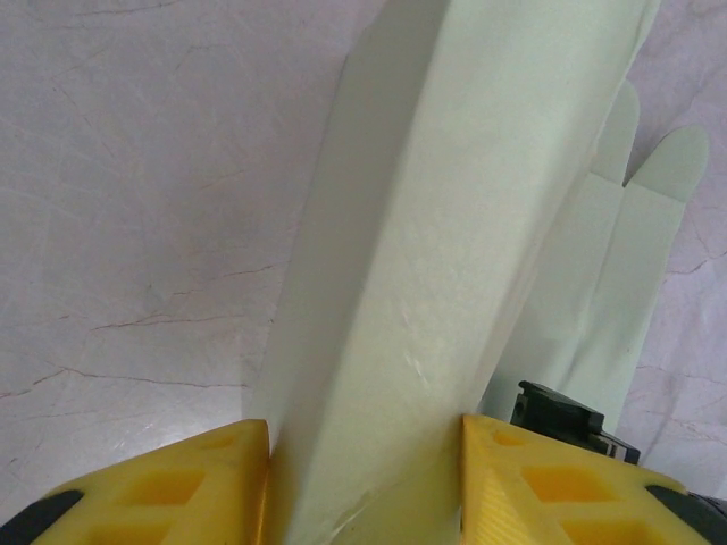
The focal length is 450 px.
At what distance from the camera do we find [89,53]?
135mm

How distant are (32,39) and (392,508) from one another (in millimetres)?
159

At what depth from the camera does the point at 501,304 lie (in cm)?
8.1

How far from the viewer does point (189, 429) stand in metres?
0.160

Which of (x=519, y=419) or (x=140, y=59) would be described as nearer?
(x=140, y=59)

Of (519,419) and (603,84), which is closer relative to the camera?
(603,84)

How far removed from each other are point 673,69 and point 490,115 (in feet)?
0.662

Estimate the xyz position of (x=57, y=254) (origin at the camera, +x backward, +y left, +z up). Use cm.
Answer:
(-13.9, 9.5, 0.6)

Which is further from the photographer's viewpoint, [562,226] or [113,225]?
[562,226]

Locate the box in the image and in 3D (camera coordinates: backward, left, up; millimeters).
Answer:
[454,226], at (-74, -16, 8)

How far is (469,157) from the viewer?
2.81 inches

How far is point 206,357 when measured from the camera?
6.23 inches

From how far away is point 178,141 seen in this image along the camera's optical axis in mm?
146

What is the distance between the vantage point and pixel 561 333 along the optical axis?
0.664 ft

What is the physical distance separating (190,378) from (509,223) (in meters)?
0.126

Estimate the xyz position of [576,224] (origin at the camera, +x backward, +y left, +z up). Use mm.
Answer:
(-197, -97, 22)

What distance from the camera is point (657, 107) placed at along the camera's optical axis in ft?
0.686

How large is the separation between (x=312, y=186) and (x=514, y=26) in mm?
101
